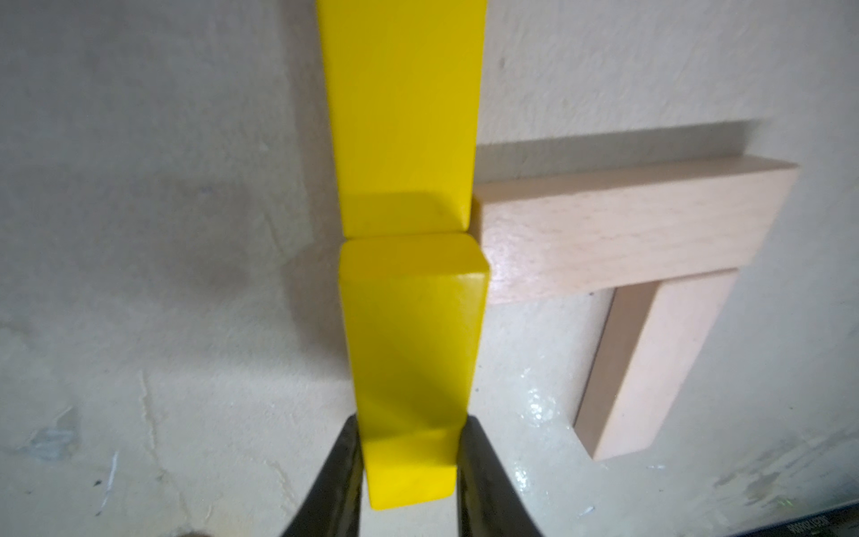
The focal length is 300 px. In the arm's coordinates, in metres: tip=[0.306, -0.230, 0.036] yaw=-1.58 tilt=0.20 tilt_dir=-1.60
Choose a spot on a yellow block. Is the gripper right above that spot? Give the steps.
Yellow block: at (416, 280)
Going straight down, the gripper lands at: (419, 432)
Error right in the image ~ -0.001 m
Error up in the image ~ 0.055 m
Image right, in the arm's axes = (cos(yaw), sin(yaw)) = (cos(-1.58), sin(-1.58)) = (-0.009, -1.000)
Image up, in the arm's axes = (-sin(yaw), cos(yaw)) = (1.000, -0.009)
Move = error right * image right + error up * image up = -0.001 * (-0.009, -1.000) + 0.055 * (1.000, -0.009) = (0.055, 0.001) m
New position = tip + move = (0.306, -0.230) + (0.055, 0.001) = (0.361, -0.229) m
Distance to move = sqrt(0.055**2 + 0.001**2) = 0.055 m
Lined up (within 0.02 m)? 0.055 >= 0.02, so no
